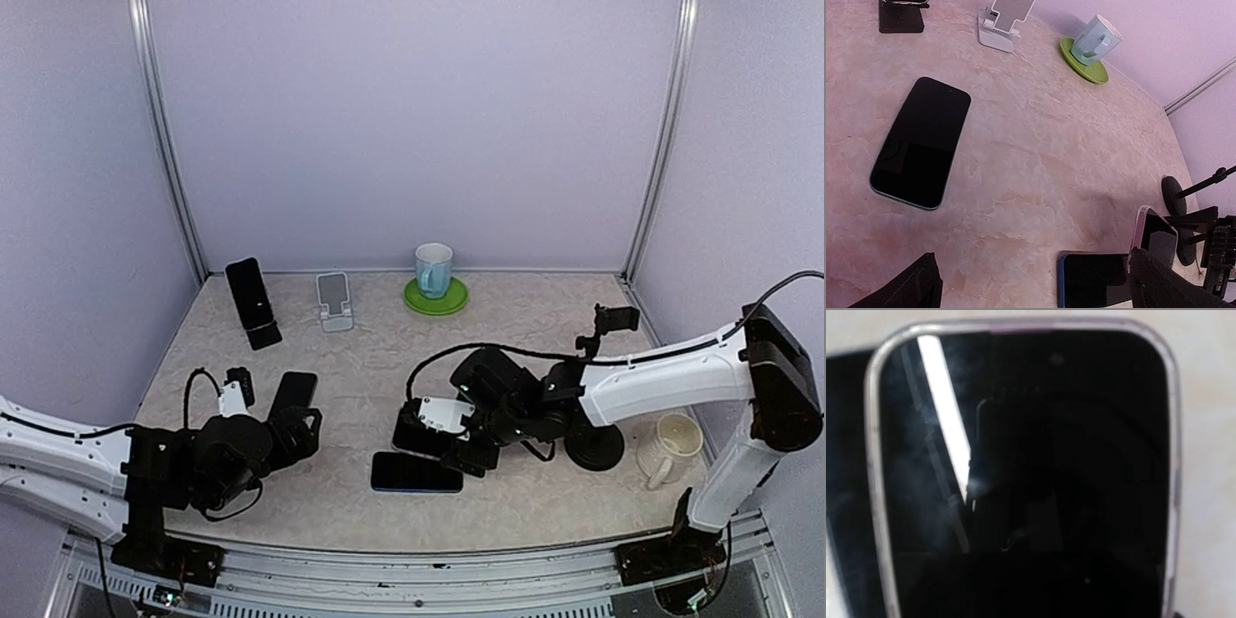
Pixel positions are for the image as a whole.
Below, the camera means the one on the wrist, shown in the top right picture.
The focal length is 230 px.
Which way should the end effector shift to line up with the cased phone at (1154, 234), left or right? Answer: Confirmed: right.
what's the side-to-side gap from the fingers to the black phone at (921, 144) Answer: Should be 109mm left.
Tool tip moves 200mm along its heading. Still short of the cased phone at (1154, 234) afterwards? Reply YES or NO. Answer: NO
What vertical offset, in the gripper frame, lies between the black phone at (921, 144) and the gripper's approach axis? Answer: Estimate: 6mm up.
